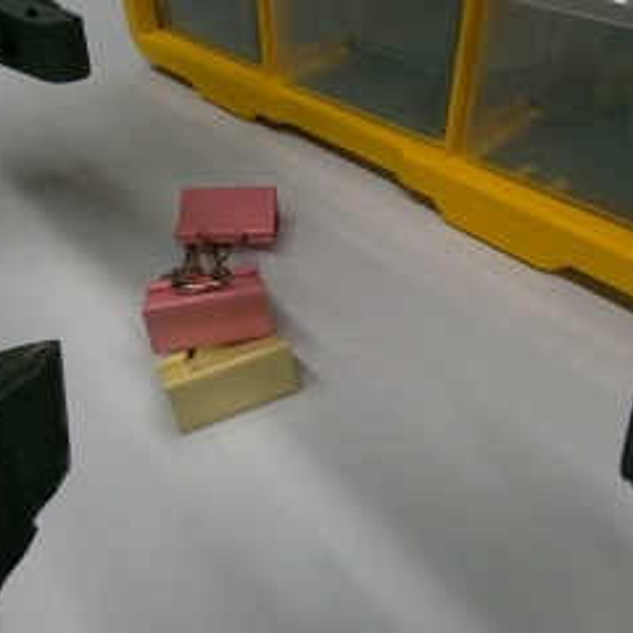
What's the overall length of the yellow binder clip @ (233, 383), in mm? Answer in a sentence.
Answer:
The longest visible dimension of the yellow binder clip @ (233, 383) is 42 mm.
Please report the distance between the lens and the yellow binder clip @ (233, 383). Answer in mm. Answer in a sentence.
Answer:
The yellow binder clip @ (233, 383) sits 182 mm from the camera.
Tell me how wide the yellow binder clip @ (233, 383) is. Answer in mm. Answer in a sentence.
Answer:
The yellow binder clip @ (233, 383) is roughly 22 mm across.
